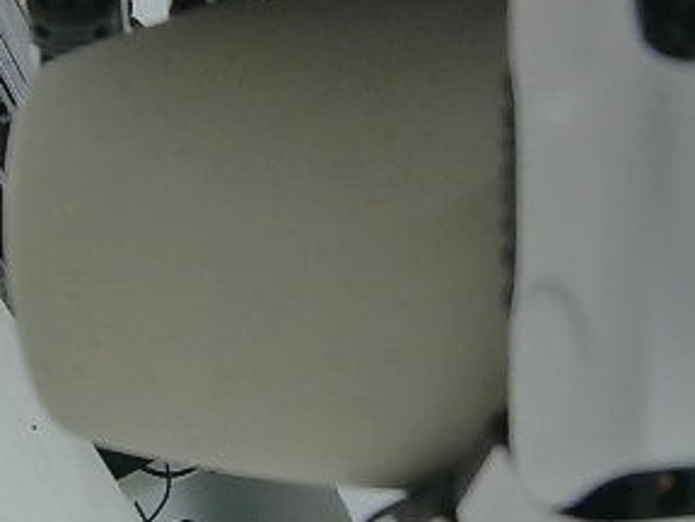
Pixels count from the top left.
The distance from the camera to the beige cup at column 257, row 245 is 105 mm.
How much farther point column 3, row 455 is than point column 454, row 354 from the camera: 392 mm.
Of the two, point column 686, row 271 and point column 298, row 450, the farther is point column 298, row 450.
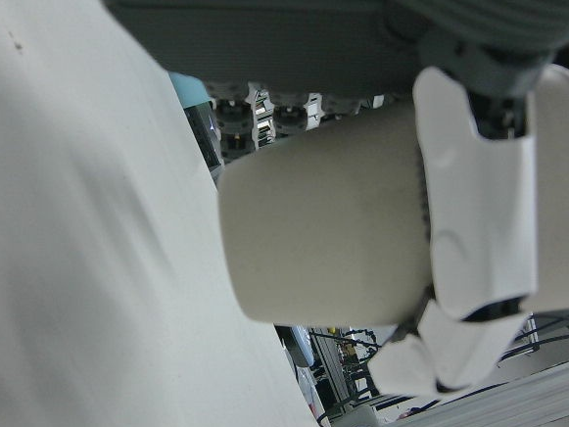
The distance from the camera to point column 82, row 136 is 239 mm.
How much farther the cup wall at column 317, row 231 is than point column 497, row 154 from the camera: 31 mm.
Of the two, point column 476, row 366 and point column 0, row 107, the farther is point column 0, row 107.
